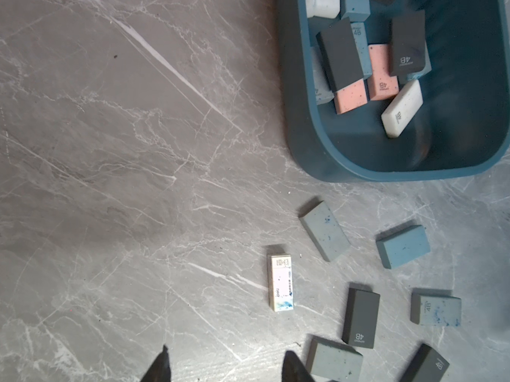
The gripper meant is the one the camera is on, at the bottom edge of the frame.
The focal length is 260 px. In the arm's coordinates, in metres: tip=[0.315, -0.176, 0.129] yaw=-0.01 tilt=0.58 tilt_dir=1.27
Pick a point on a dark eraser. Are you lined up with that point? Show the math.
Dark eraser: at (343, 70)
Going straight down, the gripper lands at: (203, 300)
Gap right in the image ~ 0.110 m
Gap up in the image ~ 0.172 m
Image right, in the arm's axes = (cos(yaw), sin(yaw)) = (cos(-0.01), sin(-0.01)) = (1.000, -0.010)
Image up, in the arm's axes = (-sin(yaw), cos(yaw)) = (0.010, 1.000)
Move = gap right * image right + gap up * image up = 0.110 * (1.000, -0.010) + 0.172 * (0.010, 1.000) = (0.112, 0.171) m
New position = tip + move = (0.315, -0.176) + (0.112, 0.171) = (0.427, -0.005) m
Distance to move = sqrt(0.112**2 + 0.171**2) = 0.204 m
Lined up (within 0.02 m)? 0.204 >= 0.02, so no
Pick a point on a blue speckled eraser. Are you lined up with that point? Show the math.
Blue speckled eraser: at (404, 247)
Going straight down, the gripper lands at: (203, 300)
Gap right in the image ~ 0.181 m
Gap up in the image ~ 0.039 m
Image right, in the arm's axes = (cos(yaw), sin(yaw)) = (cos(-0.01), sin(-0.01)) = (1.000, -0.010)
Image up, in the arm's axes = (-sin(yaw), cos(yaw)) = (0.010, 1.000)
Move = gap right * image right + gap up * image up = 0.181 * (1.000, -0.010) + 0.039 * (0.010, 1.000) = (0.181, 0.037) m
New position = tip + move = (0.315, -0.176) + (0.181, 0.037) = (0.496, -0.139) m
Distance to move = sqrt(0.181**2 + 0.037**2) = 0.185 m
Lined up (within 0.02 m)? 0.185 >= 0.02, so no
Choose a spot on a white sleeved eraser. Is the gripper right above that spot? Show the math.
White sleeved eraser: at (407, 103)
Going straight down, the gripper lands at: (203, 300)
Gap right in the image ~ 0.177 m
Gap up in the image ~ 0.157 m
Image right, in the arm's axes = (cos(yaw), sin(yaw)) = (cos(-0.01), sin(-0.01)) = (1.000, -0.010)
Image up, in the arm's axes = (-sin(yaw), cos(yaw)) = (0.010, 1.000)
Move = gap right * image right + gap up * image up = 0.177 * (1.000, -0.010) + 0.157 * (0.010, 1.000) = (0.179, 0.155) m
New position = tip + move = (0.315, -0.176) + (0.179, 0.155) = (0.494, -0.021) m
Distance to move = sqrt(0.179**2 + 0.155**2) = 0.237 m
Lined up (within 0.02 m)? 0.237 >= 0.02, so no
